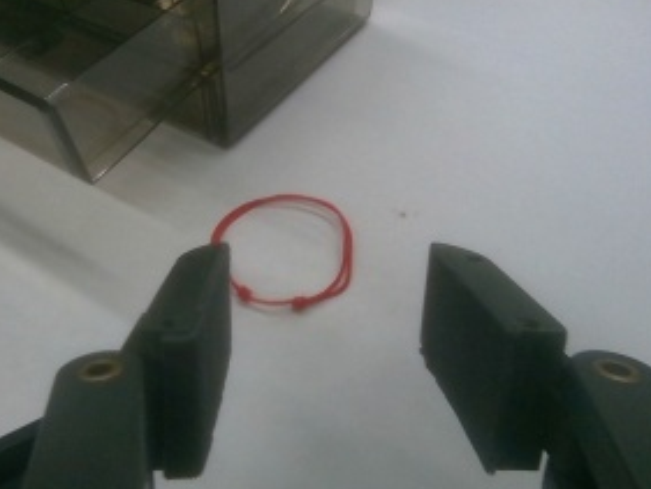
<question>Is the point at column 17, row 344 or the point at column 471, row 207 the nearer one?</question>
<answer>the point at column 17, row 344</answer>
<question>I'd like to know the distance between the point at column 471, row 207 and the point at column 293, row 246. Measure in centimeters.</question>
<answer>7.2 cm</answer>
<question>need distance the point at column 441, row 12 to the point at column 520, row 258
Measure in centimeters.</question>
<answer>17.5 cm</answer>
